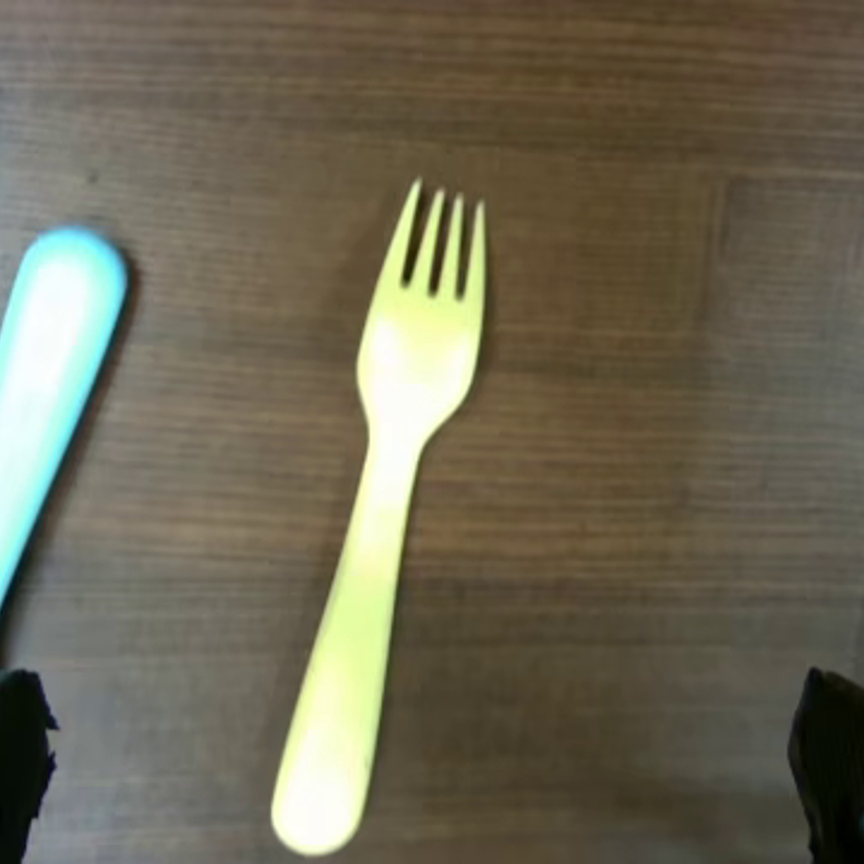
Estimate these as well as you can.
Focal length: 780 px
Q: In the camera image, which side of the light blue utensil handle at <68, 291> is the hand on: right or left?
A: right
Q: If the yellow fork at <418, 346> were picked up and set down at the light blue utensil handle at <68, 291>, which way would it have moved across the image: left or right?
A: left
